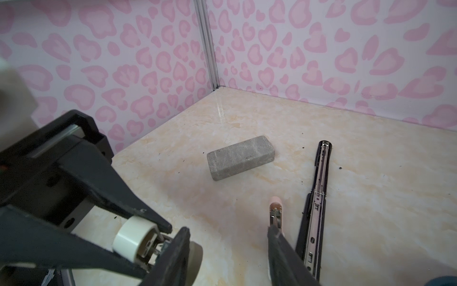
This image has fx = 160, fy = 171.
### Under the rule 'ignore the small cream stapler located at (131, 237) unless it is the nearer of it and the grey speckled block located at (240, 158) to the lens', is the small cream stapler located at (131, 237) ignored?
no

### Suppose the frame were flipped horizontally; would the small pink stapler located at (275, 210) then be rightward of the small cream stapler located at (131, 237)?
no

### From the camera, which is not to the left of the other, the small cream stapler located at (131, 237) or the small pink stapler located at (275, 210)?
the small pink stapler

### Considering only the small cream stapler located at (131, 237) and the black stapler located at (319, 188), is the black stapler located at (319, 188) in the foreground or the background?
the background

### In a depth image where larger numbers mean farther from the camera, which would have the larger value, the small pink stapler located at (275, 210) or the grey speckled block located at (240, 158)?
the grey speckled block

